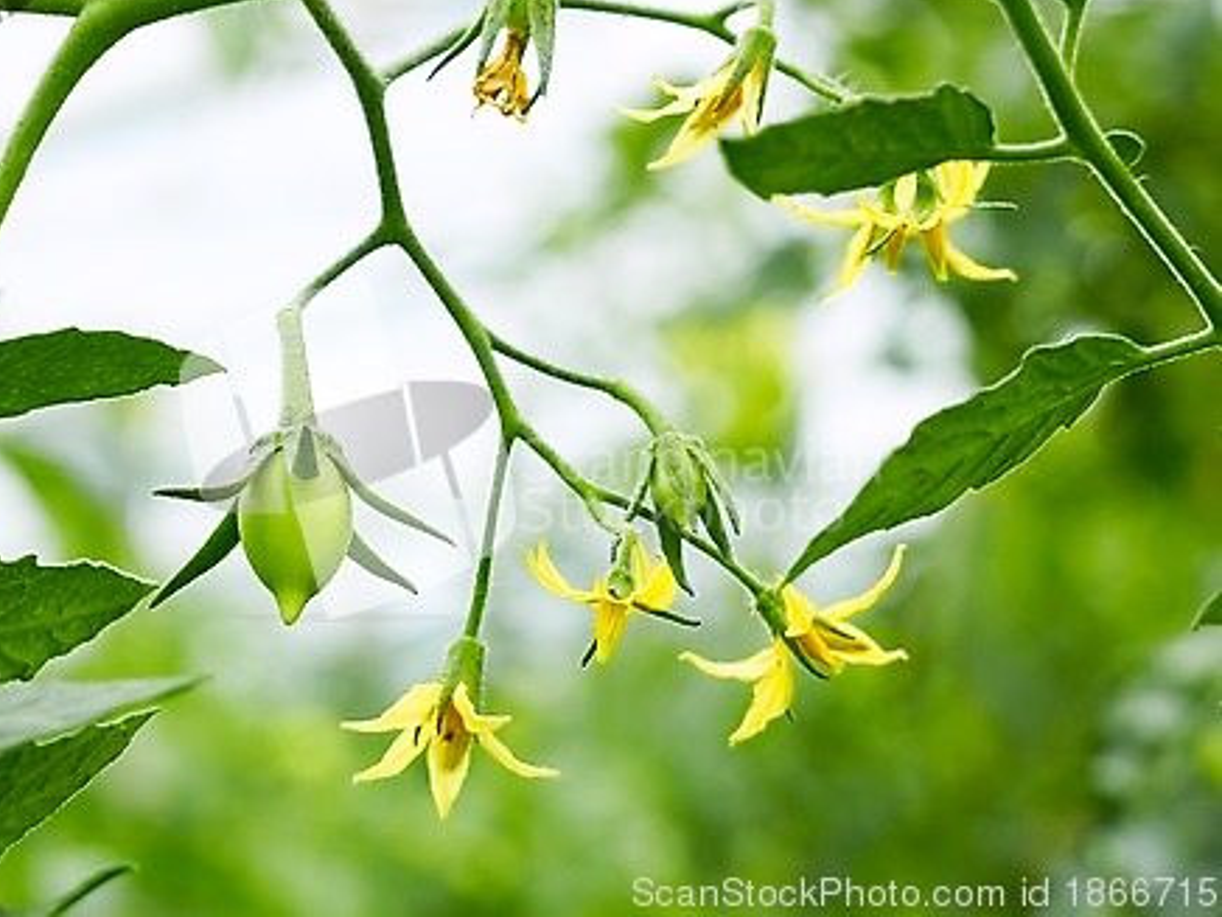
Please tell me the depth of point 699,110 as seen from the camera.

33.2 cm

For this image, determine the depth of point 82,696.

26.0 cm

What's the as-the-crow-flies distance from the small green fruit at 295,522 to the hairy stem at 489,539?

2.7 cm

